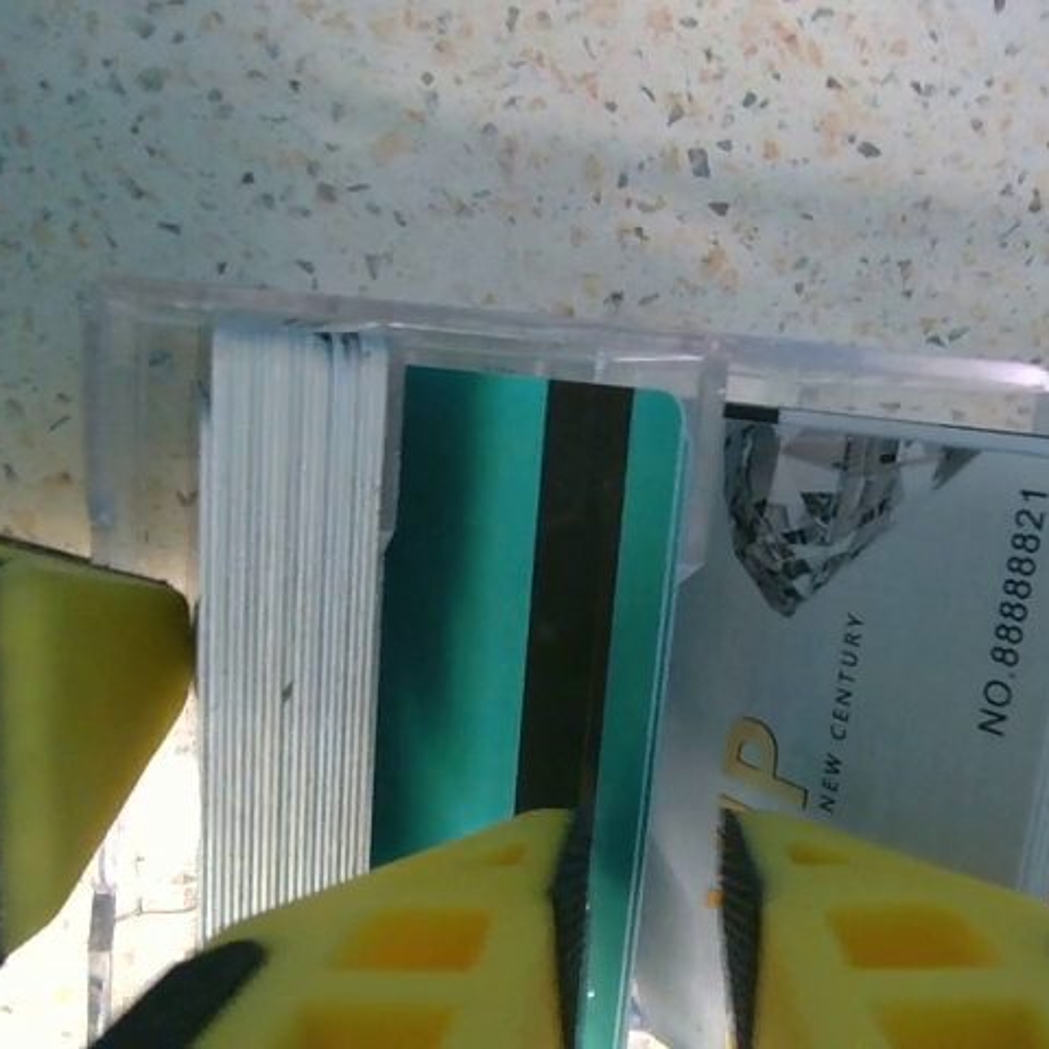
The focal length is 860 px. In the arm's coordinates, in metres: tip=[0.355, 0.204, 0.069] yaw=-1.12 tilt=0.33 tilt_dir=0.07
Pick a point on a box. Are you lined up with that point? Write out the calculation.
Box: at (488, 328)
Going straight down, the gripper lands at: (653, 850)
Error right in the picture: about -0.018 m
Error up in the picture: about 0.061 m
Picture right, in the arm's axes = (cos(yaw), sin(yaw)) = (cos(-1.12), sin(-1.12)) = (0.436, -0.900)
Picture up, in the arm's axes = (-sin(yaw), cos(yaw)) = (0.900, 0.436)
Move = error right * picture right + error up * picture up = -0.018 * (0.436, -0.900) + 0.061 * (0.900, 0.436) = (0.047, 0.043) m
Target = tip + move = (0.355, 0.204) + (0.047, 0.043) = (0.402, 0.247) m
Length of the move = sqrt(0.047^2 + 0.043^2) = 0.064 m
Lined up (within 0.02 m)? 0.064 >= 0.02, so no
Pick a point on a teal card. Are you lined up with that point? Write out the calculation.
Teal card: at (488, 634)
Going straight down, the gripper lands at: (653, 850)
Error right in the picture: about -0.016 m
Error up in the picture: about 0.023 m
Picture right, in the arm's axes = (cos(yaw), sin(yaw)) = (cos(-1.12), sin(-1.12)) = (0.436, -0.900)
Picture up, in the arm's axes = (-sin(yaw), cos(yaw)) = (0.900, 0.436)
Move = error right * picture right + error up * picture up = -0.016 * (0.436, -0.900) + 0.023 * (0.900, 0.436) = (0.014, 0.024) m
Target = tip + move = (0.355, 0.204) + (0.014, 0.024) = (0.369, 0.228) m
Length of the move = sqrt(0.014^2 + 0.024^2) = 0.028 m
Lined up (within 0.02 m)? 0.028 >= 0.02, so no
